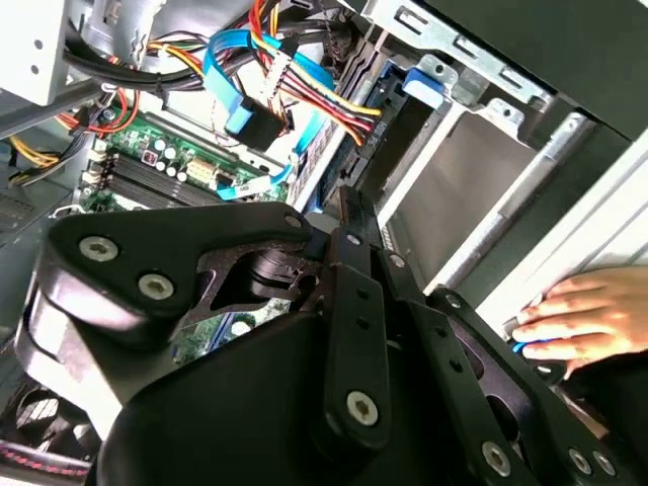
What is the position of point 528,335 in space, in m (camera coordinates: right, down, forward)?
(0.211, 0.097, 0.409)

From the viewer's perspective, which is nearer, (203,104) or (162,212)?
(162,212)

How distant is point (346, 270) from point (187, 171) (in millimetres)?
256

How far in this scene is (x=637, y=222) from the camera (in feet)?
1.238

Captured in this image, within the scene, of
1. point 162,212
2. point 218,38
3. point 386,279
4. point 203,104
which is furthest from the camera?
point 203,104

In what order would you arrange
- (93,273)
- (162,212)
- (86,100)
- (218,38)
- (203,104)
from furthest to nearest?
(203,104) → (86,100) → (218,38) → (162,212) → (93,273)

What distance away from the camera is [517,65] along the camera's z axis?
0.151m

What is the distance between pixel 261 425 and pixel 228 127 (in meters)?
0.089

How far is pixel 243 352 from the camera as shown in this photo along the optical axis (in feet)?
0.241

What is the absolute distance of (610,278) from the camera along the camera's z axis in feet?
1.261

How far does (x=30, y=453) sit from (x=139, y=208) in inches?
8.00

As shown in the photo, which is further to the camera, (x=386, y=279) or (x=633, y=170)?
(x=633, y=170)

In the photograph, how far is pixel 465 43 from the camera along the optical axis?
0.482 ft

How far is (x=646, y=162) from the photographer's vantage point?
34.8cm

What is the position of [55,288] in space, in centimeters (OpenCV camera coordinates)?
(-4.5, 0.8, 6.6)

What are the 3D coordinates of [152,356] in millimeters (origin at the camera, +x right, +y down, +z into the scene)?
(-30, 21, 71)

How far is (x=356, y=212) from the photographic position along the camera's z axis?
5.81 inches

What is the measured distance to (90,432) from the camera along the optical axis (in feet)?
1.084

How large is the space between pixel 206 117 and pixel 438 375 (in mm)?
294

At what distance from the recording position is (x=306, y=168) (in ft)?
0.763

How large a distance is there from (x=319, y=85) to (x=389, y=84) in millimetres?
32

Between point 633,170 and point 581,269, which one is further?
point 581,269

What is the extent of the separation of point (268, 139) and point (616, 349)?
407 mm
